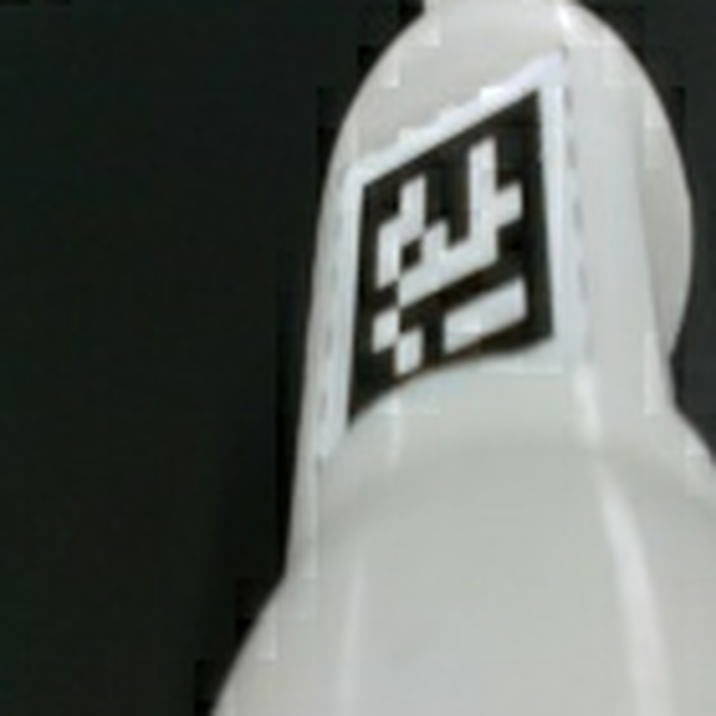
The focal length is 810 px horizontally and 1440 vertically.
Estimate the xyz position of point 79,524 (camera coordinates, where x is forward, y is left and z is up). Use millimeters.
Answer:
(120, 40, -14)

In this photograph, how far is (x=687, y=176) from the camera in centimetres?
13.3

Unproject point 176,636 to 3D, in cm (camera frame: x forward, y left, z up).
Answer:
(11.3, 2.5, -2.2)

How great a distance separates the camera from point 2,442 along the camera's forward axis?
0.13m

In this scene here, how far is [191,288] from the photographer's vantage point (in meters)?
0.13

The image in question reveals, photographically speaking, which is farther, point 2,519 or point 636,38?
point 636,38

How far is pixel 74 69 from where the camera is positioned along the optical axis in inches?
5.97

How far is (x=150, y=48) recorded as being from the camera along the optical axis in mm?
152

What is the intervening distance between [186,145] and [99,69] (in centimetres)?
2.1

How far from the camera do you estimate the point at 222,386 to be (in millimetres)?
126

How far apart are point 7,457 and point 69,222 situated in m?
0.03

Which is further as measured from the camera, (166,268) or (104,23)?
(104,23)

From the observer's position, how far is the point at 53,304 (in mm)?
134

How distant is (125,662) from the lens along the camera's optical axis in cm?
11.3

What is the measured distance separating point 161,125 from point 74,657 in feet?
0.18

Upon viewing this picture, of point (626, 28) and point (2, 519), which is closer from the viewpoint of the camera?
point (2, 519)

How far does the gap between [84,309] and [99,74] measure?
30mm

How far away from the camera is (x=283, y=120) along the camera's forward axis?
0.14m

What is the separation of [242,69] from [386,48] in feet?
0.09

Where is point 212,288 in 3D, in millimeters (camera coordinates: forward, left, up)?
(132, 23, 6)

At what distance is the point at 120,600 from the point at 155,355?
0.078 feet
